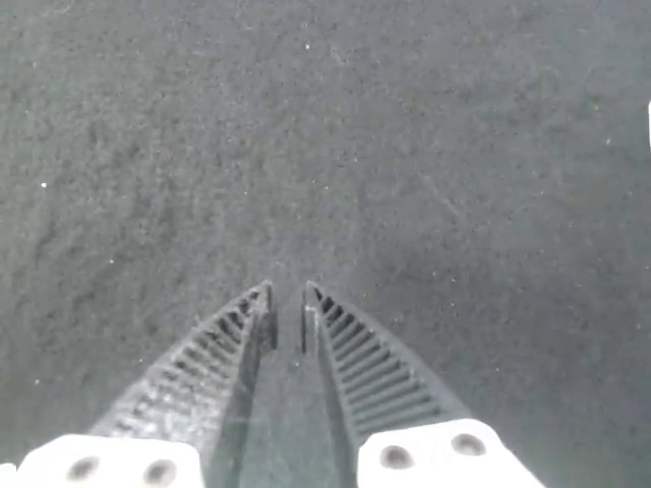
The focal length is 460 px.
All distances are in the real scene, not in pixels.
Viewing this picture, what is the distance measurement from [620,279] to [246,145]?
0.473 ft

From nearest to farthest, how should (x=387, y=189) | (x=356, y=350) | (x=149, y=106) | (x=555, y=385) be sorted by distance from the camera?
(x=356, y=350)
(x=555, y=385)
(x=387, y=189)
(x=149, y=106)

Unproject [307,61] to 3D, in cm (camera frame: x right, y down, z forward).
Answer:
(-0.5, -7.3, 19.2)

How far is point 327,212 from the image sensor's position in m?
0.175

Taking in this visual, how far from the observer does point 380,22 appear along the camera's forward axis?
0.629 ft

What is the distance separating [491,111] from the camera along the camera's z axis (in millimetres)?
177

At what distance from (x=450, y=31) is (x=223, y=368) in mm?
161

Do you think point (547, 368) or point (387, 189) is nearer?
point (547, 368)

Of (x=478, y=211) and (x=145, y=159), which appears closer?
(x=478, y=211)

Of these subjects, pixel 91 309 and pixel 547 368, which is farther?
pixel 91 309

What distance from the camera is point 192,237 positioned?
17.9 centimetres

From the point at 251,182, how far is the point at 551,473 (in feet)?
0.470

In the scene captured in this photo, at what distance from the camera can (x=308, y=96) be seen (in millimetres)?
188

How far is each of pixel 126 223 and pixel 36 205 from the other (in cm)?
4.1

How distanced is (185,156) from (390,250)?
0.091 metres

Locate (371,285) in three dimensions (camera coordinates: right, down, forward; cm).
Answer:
(1.9, 1.7, 16.6)

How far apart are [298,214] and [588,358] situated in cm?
11.1

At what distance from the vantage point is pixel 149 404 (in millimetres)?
85

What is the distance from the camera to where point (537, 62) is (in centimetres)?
17.9

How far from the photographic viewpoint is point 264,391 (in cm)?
16.2

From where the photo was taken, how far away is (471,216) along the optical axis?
0.168 m

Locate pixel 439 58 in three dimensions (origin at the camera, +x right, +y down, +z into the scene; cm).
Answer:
(4.8, -7.1, 18.5)

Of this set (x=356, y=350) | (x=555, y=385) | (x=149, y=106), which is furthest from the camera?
(x=149, y=106)
